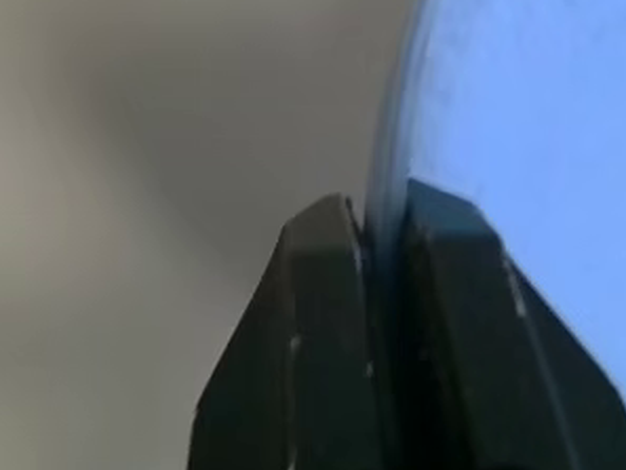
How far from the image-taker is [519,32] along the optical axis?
0.123 meters

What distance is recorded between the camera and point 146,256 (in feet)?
0.542

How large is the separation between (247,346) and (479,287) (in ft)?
0.068

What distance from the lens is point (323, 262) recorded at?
0.077 m

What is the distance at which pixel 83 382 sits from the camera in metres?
0.152

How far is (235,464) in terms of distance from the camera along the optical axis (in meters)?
0.064

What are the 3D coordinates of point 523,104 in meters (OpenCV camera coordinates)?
(0.031, -0.019, 0.123)

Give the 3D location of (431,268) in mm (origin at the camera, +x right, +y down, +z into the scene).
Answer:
(10, 3, 75)

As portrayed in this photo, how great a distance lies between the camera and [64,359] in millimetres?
151

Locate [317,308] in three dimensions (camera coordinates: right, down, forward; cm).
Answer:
(0.0, 0.6, 7.2)

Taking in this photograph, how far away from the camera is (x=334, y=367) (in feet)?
0.221

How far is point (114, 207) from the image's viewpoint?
0.164 m

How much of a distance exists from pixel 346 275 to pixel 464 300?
0.011 m

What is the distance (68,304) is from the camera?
0.155 meters
